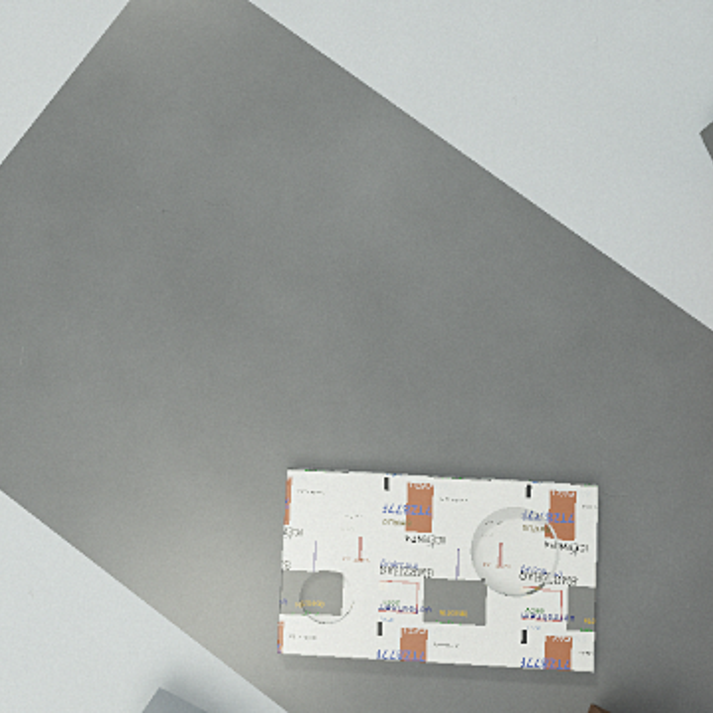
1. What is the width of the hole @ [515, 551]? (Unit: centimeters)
3.3
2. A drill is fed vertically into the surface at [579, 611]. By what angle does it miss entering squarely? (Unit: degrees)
0
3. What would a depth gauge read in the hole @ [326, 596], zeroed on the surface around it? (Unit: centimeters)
0.3
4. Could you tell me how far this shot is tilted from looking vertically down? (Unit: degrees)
5
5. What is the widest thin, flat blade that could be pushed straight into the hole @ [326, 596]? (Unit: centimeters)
2.0
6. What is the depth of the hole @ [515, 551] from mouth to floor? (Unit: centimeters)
0.5
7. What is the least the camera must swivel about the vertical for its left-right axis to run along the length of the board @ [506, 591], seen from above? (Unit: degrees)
3
